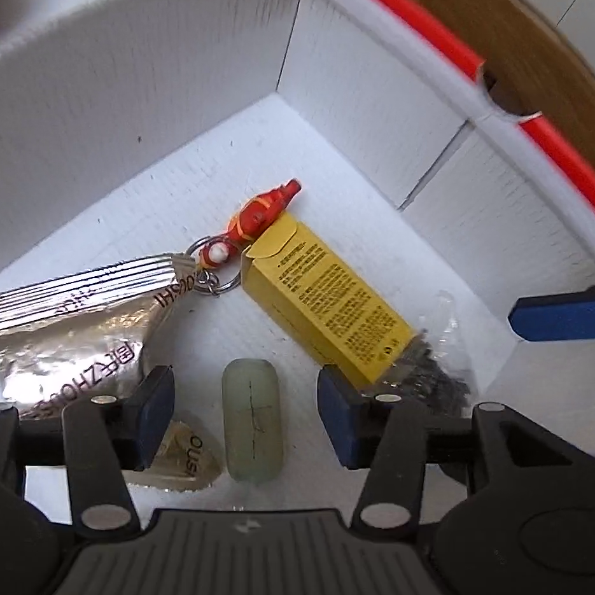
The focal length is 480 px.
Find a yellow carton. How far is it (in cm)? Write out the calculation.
Position in the image: (306, 288)
Endpoints: (256, 240), (388, 367)
Size in pixels = √((388 − 256)² + (367 − 240)²) = 183 px
Real size ≈ 7.6 cm
Depth = focal length × real size / size in pixels = 480 × 7.6 / 183 = 19.9 cm
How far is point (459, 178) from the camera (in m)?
0.20
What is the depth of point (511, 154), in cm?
17.2
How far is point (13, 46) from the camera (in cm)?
12.8
